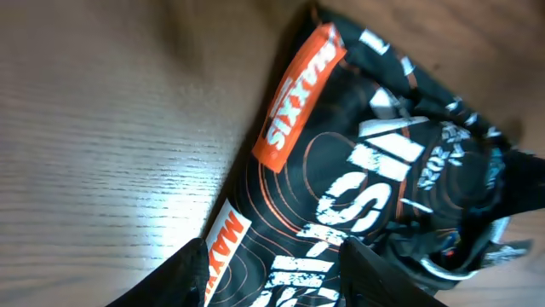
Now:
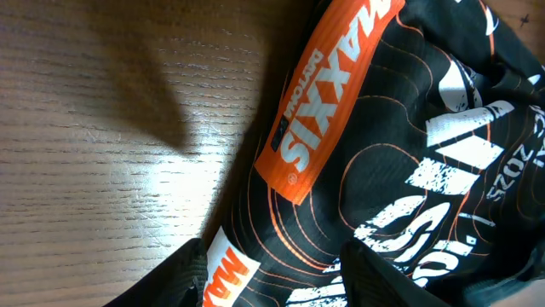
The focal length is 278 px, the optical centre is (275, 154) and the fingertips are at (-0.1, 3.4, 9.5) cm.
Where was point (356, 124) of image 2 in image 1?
[313, 120]
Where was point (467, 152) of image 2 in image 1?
[393, 145]
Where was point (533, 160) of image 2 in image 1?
[449, 160]
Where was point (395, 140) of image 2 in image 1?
[339, 131]
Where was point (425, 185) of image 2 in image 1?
[362, 164]
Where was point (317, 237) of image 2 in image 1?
[292, 202]
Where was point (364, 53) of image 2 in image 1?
[319, 80]
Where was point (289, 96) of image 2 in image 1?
[273, 104]
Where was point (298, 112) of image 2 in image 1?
[278, 112]
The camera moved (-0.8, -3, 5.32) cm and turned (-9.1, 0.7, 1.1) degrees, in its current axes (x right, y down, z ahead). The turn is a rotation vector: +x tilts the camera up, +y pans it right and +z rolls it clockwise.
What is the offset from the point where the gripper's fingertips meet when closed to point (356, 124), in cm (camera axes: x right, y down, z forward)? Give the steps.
Match in image 1: (313, 120)
Lens distortion: small
Without the rotation = (313, 120) rotated by (9.1, -0.7, -1.1) degrees = (310, 73)
Shift in y = 73 − 124 = -51 px
Pixels from centre = 73 − 154 = -81 px
Depth = (focal length × move down − pixels from centre × move ahead) ÷ shift = (278 × (-3) − (-81) × 5.32) ÷ (-51) = (-834 − (-430.92)) ÷ (-51) = -403.08 ÷ (-51) = 7.9 cm
Right of the camera = (x − centre x) × depth ÷ focal length = (356 − 275) × 7.9 ÷ 278 = 2.3 cm
Down from the camera = (y − centre y) × depth ÷ focal length = (124 − 154) × 7.9 ÷ 278 = -0.9 cm
From the fingertips = (right, down, depth) − fingertips = (2.3, -0.9, 7.9) − (-0.1, 3.4, 9.5) = (2.4, -4.3, -1.6) cm
If I closed now, would that point be between the fingertips? no
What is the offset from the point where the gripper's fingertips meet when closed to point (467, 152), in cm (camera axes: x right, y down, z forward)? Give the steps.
Match in image 1: (393, 145)
Lens distortion: small
Without the rotation = (393, 145) rotated by (9.1, -0.7, -1.1) degrees = (391, 98)
Shift in x = 391 − 467 = -76 px
Pixels from centre = 391 − 275 = 116 px
Depth = (focal length × move right − pixels from centre × move ahead) ÷ shift = (278 × (-0.8) − 116 × 5.32) ÷ (-76) = (-222.4 − 617.12) ÷ (-76) = -839.52 ÷ (-76) = 11.0 cm
Right of the camera = (x − centre x) × depth ÷ focal length = (467 − 275) × 11.0 ÷ 278 = 7.6 cm
Down from the camera = (y − centre y) × depth ÷ focal length = (152 − 154) × 11.0 ÷ 278 = -0.1 cm
From the fingertips = (right, down, depth) − fingertips = (7.6, -0.1, 11.0) − (-0.1, 3.4, 9.5) = (7.7, -3.5, 1.5) cm
If I closed now, would that point be between the fingertips? no
